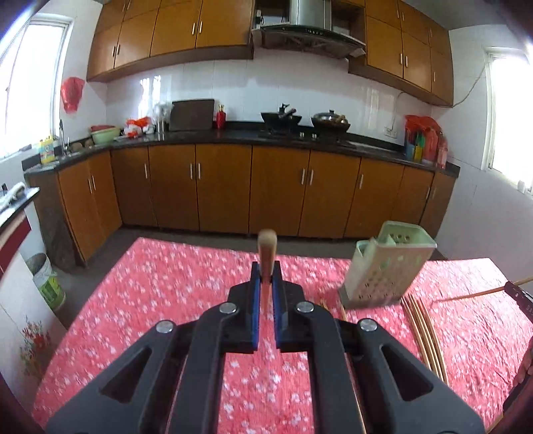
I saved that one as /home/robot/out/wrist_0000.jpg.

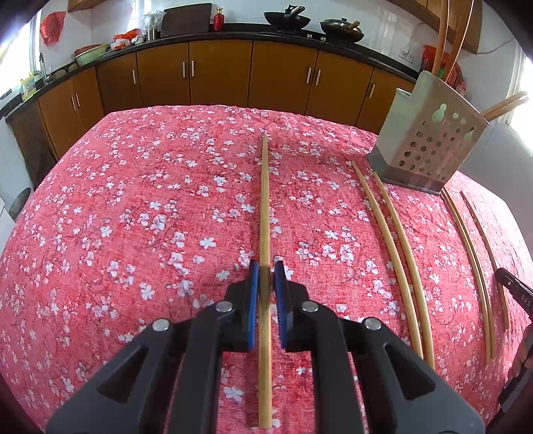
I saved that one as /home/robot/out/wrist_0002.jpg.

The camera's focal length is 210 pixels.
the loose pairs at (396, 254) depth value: 0.15 metres
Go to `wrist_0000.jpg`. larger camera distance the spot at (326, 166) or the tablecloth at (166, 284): The spot at (326, 166)
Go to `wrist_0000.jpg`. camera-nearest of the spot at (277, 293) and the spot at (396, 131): The spot at (277, 293)
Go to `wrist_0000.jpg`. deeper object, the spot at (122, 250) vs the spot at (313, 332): The spot at (122, 250)
